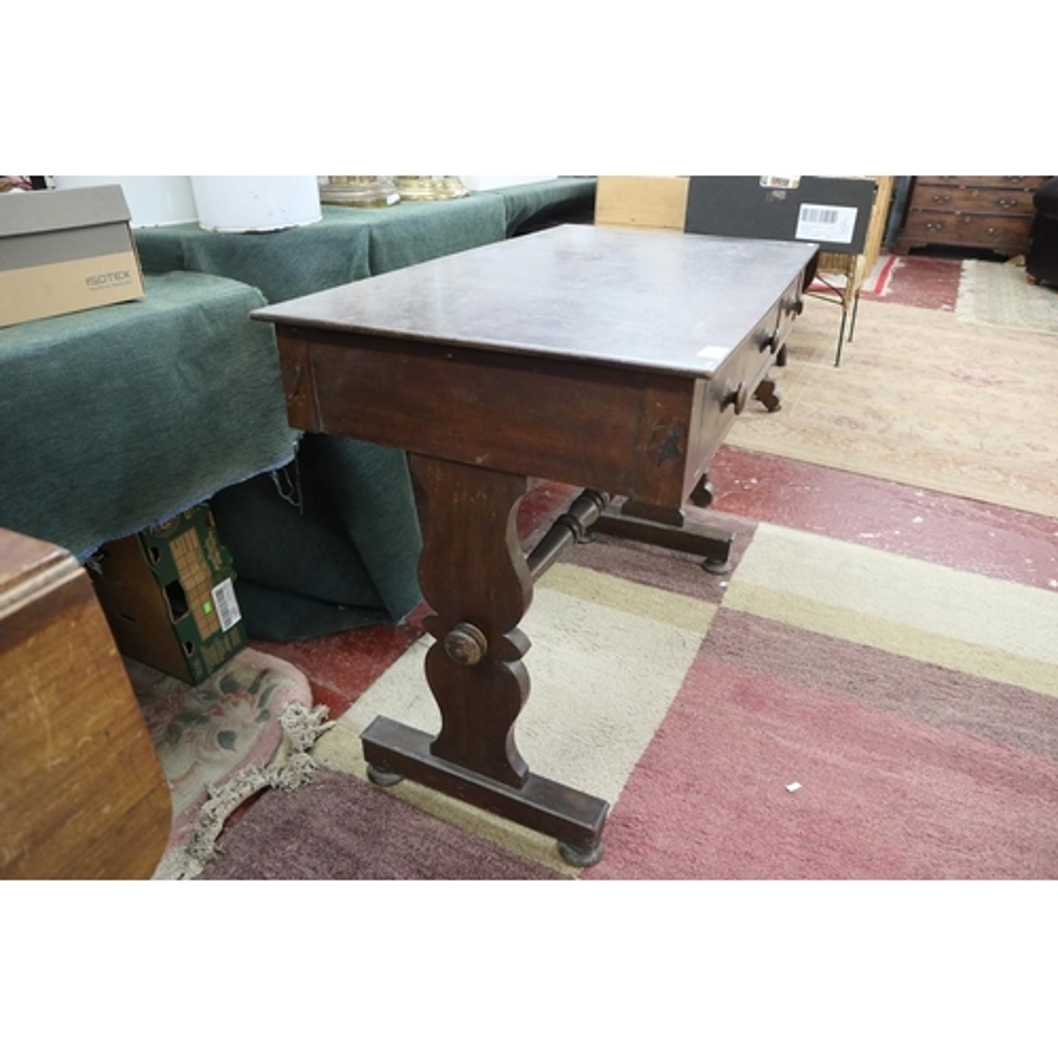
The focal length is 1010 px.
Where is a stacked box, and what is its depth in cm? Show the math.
Pixel: (172, 595)
Endpoints: (144, 530), (206, 676)
Size in the image = sqrt((206 - 144)^2 + (676 - 530)^2) = 159 px
Real size ≈ 29.5 cm
Distance from the camera = focal length * real size / size in the image = 1010 * 29.5 / 159 = 187.4 cm
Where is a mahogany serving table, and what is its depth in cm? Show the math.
Pixel: (519, 415)
Endpoints: (424, 783), (608, 231)
Size in the image = sqrt((608 - 424)^2 + (783 - 231)^2) = 582 px
Real size ≈ 80.4 cm
Distance from the camera = focal length * real size / size in the image = 1010 * 80.4 / 582 = 139.5 cm
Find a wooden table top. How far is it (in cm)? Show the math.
Pixel: (574, 297)
Endpoints: (252, 314), (786, 288)
Size in the image = sqrt((786 - 252)^2 + (314 - 288)^2) = 535 px
Real size ≈ 76.5 cm
Distance from the camera = focal length * real size / size in the image = 1010 * 76.5 / 535 = 144.4 cm
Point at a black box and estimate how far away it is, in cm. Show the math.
Pixel: (783, 208)
Endpoints: (688, 204), (870, 212)
Size in the image = sqrt((870 - 688)^2 + (212 - 204)^2) = 182 px
Real size ≈ 55.5 cm
Distance from the camera = focal length * real size / size in the image = 1010 * 55.5 / 182 = 308.0 cm
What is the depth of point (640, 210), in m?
3.496
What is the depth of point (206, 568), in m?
1.877
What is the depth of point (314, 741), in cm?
180.1
